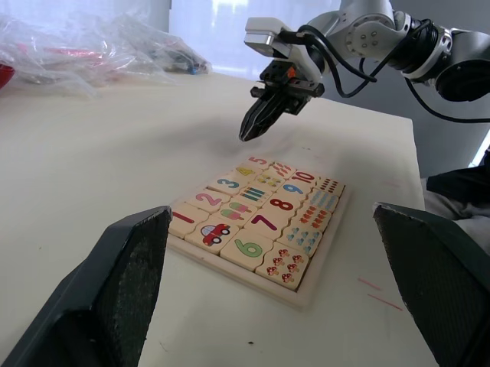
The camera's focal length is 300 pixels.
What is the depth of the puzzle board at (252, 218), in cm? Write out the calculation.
Physical size ≈ 12.3 cm
Endpoints: (188, 195), (329, 247)
Size in the image = √((329 - 188)² + (247 - 195)²) = 150 px
Depth = focal length · physical size / size in the image = 300 · 12.3 / 150 = 24.6 cm
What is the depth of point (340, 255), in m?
0.226
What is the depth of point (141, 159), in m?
0.316
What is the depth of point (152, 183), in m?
0.275
